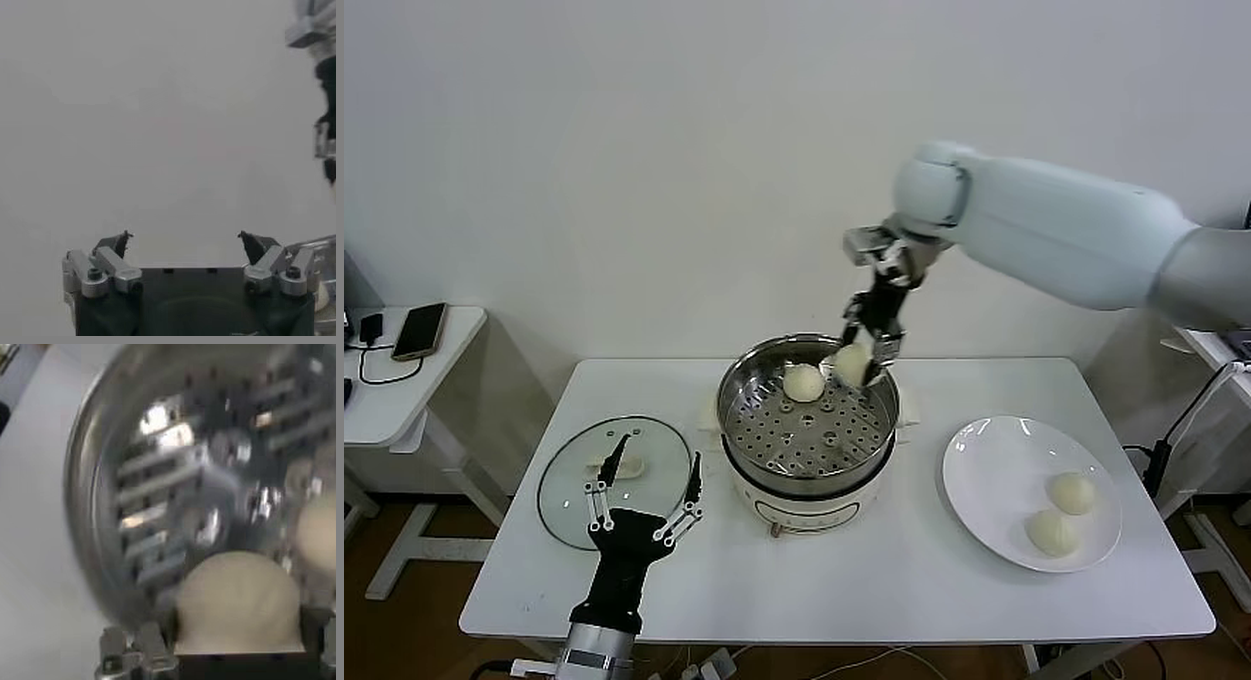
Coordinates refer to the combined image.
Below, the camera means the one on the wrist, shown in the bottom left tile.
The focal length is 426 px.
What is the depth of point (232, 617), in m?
0.225
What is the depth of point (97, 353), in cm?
53.7
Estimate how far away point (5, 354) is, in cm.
107.8
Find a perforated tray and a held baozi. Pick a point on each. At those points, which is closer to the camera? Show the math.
Perforated tray: at (200, 500), depth ≈ 37.8 cm
Held baozi: at (240, 603), depth ≈ 22.7 cm
Compare the depths: 22.7 < 37.8
Answer: held baozi
